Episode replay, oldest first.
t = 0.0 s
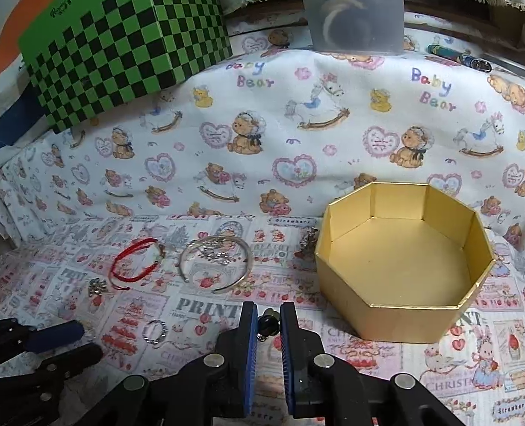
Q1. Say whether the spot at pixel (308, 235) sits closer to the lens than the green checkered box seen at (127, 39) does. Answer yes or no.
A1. no

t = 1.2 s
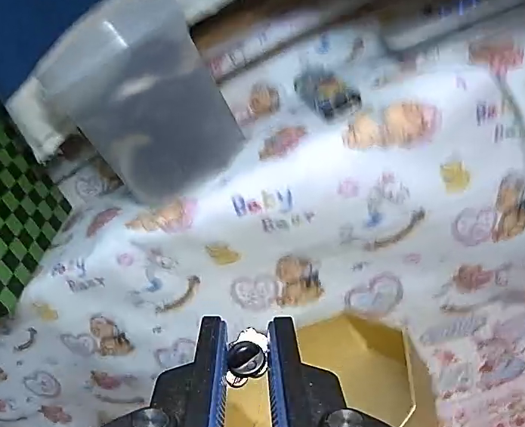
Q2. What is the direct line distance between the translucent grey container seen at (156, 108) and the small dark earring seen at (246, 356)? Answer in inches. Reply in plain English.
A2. That's roughly 6.1 inches.

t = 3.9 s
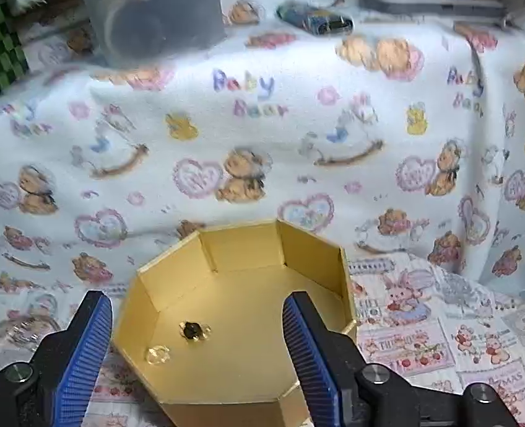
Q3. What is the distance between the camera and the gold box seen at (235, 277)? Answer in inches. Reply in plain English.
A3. The depth is 9.7 inches.

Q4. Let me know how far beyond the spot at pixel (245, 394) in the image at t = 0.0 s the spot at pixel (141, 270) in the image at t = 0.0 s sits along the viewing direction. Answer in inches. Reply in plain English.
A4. Roughly 6.3 inches farther from the camera.

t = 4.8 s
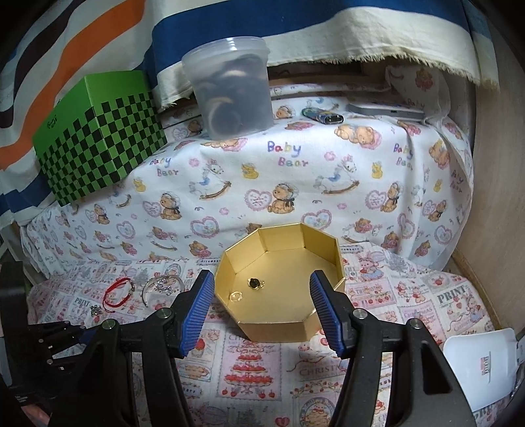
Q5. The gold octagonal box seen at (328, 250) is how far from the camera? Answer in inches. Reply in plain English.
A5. Close to 7.9 inches.

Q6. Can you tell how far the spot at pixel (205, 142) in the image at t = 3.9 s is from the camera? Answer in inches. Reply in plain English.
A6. Its depth is about 7.9 inches.

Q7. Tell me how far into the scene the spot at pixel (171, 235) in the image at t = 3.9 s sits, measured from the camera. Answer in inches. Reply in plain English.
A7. Close to 9.3 inches.

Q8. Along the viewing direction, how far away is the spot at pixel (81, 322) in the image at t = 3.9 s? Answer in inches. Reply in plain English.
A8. Maybe 3.5 inches.

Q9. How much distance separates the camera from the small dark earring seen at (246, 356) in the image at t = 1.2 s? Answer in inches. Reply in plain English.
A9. Its depth is about 4.6 inches.

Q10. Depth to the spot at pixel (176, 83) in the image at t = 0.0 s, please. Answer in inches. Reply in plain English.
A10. 6.5 inches.

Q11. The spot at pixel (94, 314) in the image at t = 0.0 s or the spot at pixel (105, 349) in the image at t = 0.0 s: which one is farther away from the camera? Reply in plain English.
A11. The spot at pixel (94, 314) in the image at t = 0.0 s is deeper.

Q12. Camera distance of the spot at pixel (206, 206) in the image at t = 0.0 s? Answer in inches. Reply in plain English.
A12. About 10.6 inches from the camera.

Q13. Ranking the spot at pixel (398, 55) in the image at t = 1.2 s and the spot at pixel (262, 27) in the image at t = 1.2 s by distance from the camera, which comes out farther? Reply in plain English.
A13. That would be the spot at pixel (262, 27) in the image at t = 1.2 s.

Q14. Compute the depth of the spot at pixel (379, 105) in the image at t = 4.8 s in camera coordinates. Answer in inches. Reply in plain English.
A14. The depth is 7.1 inches.

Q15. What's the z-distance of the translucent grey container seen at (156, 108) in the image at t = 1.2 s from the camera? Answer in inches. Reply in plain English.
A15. Around 9.2 inches.

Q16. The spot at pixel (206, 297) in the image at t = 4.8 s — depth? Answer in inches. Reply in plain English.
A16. 3.8 inches or so.

